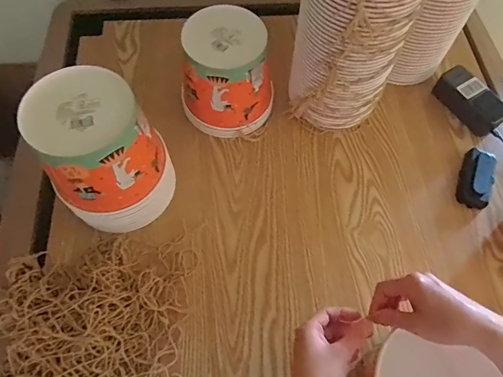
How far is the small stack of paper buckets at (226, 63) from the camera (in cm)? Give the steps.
Opposite edges: (226, 4), (226, 138)
Physical size: about 22.2 cm
Size in the image = 138 - 4 = 134 px
Focal length: about 390 px
Depth = focal length * physical size / size in the image = 390 * 22.2 / 134 = 64.6 cm
